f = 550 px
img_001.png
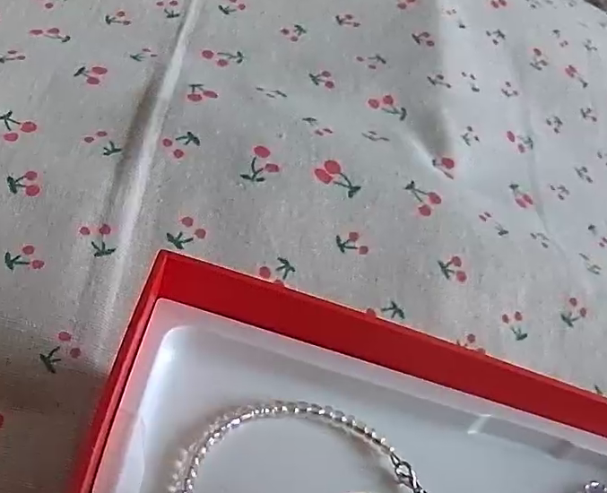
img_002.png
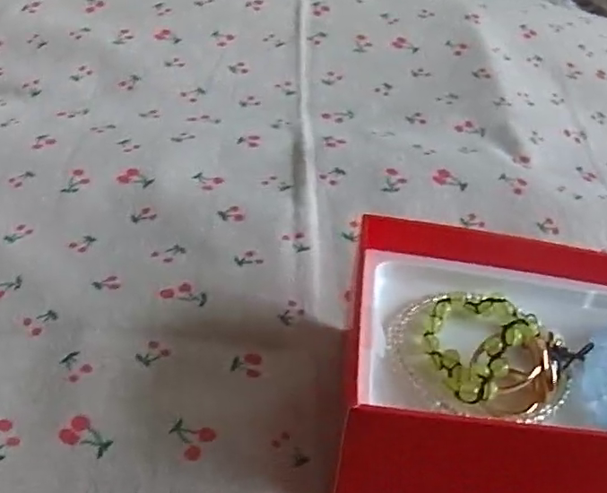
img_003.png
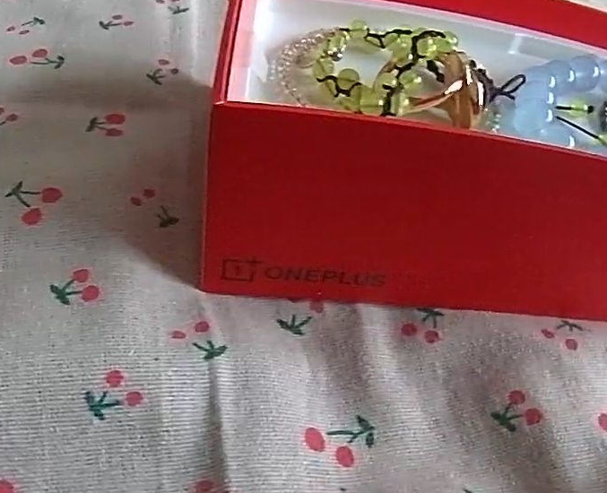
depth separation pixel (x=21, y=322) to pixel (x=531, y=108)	3 cm
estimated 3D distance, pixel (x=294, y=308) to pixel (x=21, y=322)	7 cm
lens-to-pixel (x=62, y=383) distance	14 cm
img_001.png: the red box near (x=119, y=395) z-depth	13 cm
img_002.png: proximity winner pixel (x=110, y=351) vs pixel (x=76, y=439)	pixel (x=76, y=439)
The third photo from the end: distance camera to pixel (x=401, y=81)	32 cm
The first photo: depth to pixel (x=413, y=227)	25 cm
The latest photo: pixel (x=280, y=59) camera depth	18 cm
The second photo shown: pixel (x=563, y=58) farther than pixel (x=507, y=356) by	27 cm
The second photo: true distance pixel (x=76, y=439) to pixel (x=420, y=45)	35 cm
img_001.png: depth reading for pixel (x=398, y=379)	17 cm
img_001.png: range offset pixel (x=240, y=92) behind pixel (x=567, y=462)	11 cm
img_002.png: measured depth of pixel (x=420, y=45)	45 cm
